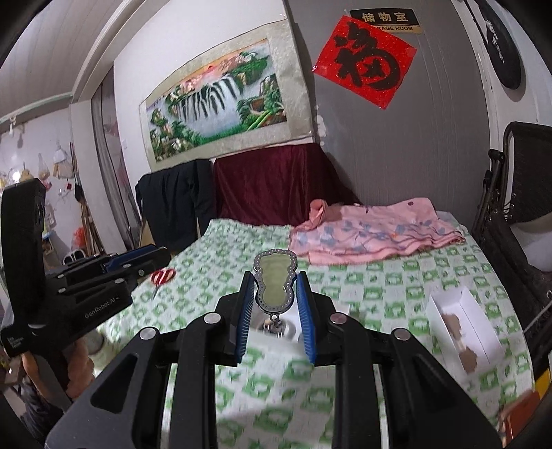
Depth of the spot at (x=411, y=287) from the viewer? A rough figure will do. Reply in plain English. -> The distance between the lens and the spot at (x=411, y=287) is 38 cm.
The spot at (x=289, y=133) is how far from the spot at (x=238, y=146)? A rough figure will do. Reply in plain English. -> The spot at (x=238, y=146) and the spot at (x=289, y=133) are 27 cm apart.
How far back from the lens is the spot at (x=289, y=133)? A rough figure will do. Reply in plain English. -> The spot at (x=289, y=133) has a depth from the camera of 82 cm.
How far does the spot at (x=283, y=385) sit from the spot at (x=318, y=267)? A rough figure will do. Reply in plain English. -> A straight line from the spot at (x=318, y=267) to the spot at (x=283, y=385) would be 32 cm long.
